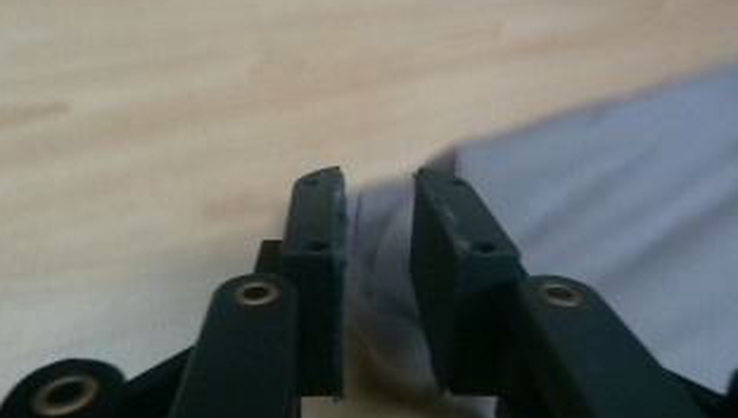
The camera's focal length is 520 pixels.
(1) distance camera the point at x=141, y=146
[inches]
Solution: About 6.4 in
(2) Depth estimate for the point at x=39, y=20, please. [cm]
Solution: About 18.5 cm
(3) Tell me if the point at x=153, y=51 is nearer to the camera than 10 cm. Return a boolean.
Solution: False
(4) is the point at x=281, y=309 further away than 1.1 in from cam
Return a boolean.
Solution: True
